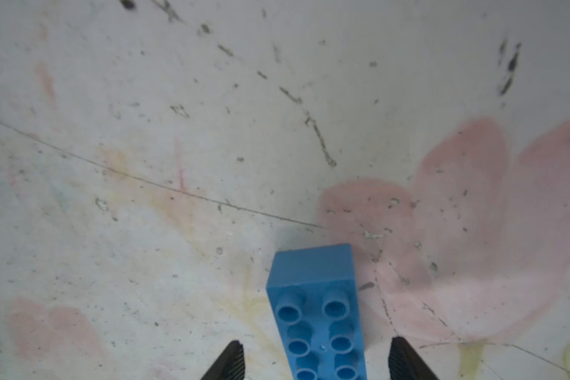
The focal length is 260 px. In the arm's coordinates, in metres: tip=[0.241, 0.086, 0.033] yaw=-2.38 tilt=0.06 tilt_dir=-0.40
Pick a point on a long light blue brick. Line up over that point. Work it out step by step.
Long light blue brick: at (319, 324)
Where the gripper would land: (316, 346)
Gap right in the picture ≈ 0.000 m
Gap up in the picture ≈ 0.011 m
Picture right, in the arm's axes = (cos(yaw), sin(yaw)) = (cos(-2.38), sin(-2.38)) = (-0.724, -0.690)
Picture up, in the arm's axes = (-sin(yaw), cos(yaw)) = (0.690, -0.724)
Move = gap right × picture right + gap up × picture up = 0.000 × (-0.724, -0.690) + 0.011 × (0.690, -0.724) = (0.008, -0.008) m
Goal = tip + move = (0.241, 0.086) + (0.008, -0.008) = (0.249, 0.078) m
Distance to move = √(0.008² + (-0.008)²) = 0.011 m
Lined up already (within 0.02 m)? 0.011 < 0.02, so yes
